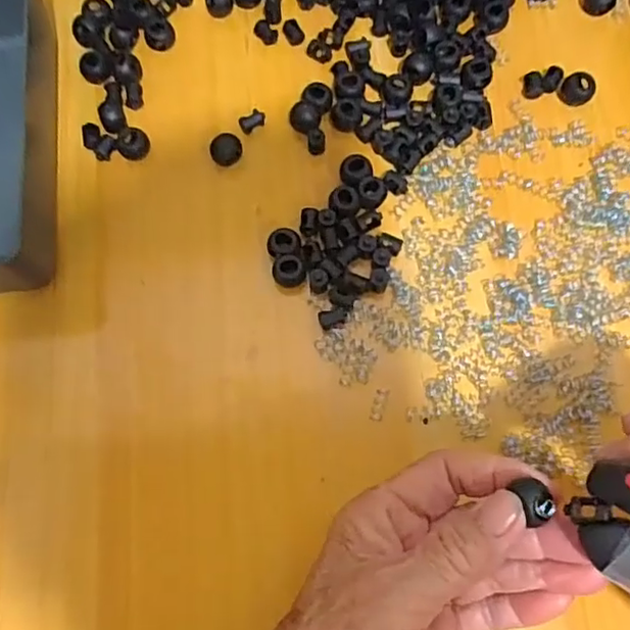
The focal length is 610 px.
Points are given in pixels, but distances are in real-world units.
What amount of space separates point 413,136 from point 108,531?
259 millimetres

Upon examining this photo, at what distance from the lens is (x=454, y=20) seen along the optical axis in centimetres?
36.6

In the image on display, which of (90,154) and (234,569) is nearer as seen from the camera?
(234,569)

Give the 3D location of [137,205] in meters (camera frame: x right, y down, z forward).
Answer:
(-0.100, -0.062, 0.345)

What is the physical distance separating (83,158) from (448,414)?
0.249 metres

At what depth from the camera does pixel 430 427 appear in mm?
297

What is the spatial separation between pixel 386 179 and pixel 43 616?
27.5 centimetres

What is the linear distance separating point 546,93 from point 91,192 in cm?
26.7

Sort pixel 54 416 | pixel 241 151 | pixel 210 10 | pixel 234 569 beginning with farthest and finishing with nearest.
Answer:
pixel 210 10
pixel 241 151
pixel 54 416
pixel 234 569

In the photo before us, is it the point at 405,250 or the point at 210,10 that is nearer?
the point at 405,250

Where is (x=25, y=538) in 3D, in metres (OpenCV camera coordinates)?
(-0.138, 0.107, 0.286)

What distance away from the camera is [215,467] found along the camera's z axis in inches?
11.48

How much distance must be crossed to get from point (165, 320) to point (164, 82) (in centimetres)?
15.0

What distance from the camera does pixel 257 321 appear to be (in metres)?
0.318

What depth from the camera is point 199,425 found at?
0.986 ft

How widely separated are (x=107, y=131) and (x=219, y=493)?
0.212 metres

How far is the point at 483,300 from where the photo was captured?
1.038ft

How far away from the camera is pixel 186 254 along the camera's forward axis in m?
0.332

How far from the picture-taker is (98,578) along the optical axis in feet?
0.915

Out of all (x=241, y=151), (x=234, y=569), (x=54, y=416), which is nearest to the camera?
(x=234, y=569)

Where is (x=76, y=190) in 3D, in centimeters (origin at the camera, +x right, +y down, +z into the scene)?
(-13.6, -7.1, 34.7)

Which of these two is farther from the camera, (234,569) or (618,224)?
(618,224)

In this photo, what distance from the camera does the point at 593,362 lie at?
0.303 m
